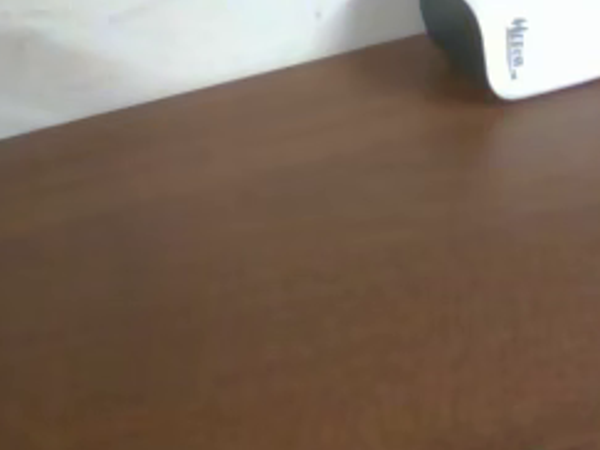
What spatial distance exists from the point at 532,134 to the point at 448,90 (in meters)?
0.081

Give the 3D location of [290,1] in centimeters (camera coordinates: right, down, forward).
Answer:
(-1.0, -16.6, 61.0)

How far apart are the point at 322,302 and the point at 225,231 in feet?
0.285

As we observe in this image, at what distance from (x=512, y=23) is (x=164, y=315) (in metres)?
0.268

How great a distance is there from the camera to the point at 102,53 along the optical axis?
598 millimetres

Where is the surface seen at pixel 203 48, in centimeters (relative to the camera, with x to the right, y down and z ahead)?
(-7.5, -13.5, 61.4)

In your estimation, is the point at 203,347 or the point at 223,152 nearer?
the point at 203,347

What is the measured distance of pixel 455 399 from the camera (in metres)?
0.334

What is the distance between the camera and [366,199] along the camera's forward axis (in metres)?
0.464

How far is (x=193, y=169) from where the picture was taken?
0.520 meters

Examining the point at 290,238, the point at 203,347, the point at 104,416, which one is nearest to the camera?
the point at 104,416

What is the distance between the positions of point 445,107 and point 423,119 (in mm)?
21

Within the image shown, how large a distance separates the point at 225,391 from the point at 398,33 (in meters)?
0.380

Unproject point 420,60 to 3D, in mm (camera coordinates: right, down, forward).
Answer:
(81, -117, 603)

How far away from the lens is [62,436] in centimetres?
33.6

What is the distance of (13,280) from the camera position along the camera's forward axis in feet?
1.443

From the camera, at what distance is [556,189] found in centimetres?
44.7

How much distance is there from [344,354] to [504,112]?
22.6 centimetres

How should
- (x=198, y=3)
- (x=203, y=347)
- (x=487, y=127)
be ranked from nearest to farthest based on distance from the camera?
(x=203, y=347) < (x=487, y=127) < (x=198, y=3)

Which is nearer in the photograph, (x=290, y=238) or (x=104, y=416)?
(x=104, y=416)

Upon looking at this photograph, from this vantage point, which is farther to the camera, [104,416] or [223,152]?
[223,152]

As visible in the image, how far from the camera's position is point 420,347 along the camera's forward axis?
361 millimetres

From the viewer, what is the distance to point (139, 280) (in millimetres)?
425
